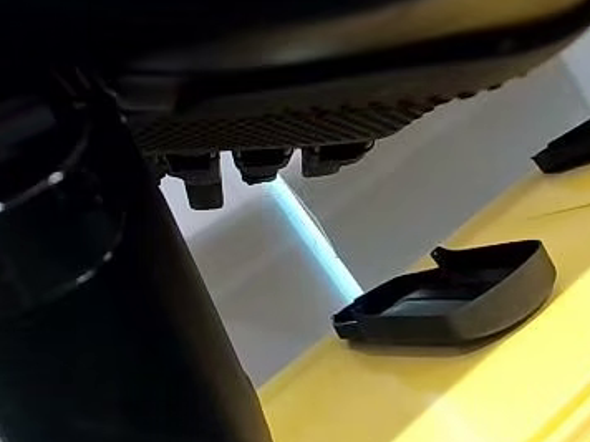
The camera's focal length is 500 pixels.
what depth is the spot at <199, 317> at
A: 13 centimetres B: 7 centimetres C: 4 centimetres

B

what depth is the spot at <469, 62> at
A: 10 centimetres B: 15 centimetres C: 7 centimetres D: 5 centimetres

C

what depth is the spot at <196, 62> at
A: 6 centimetres B: 10 centimetres

A

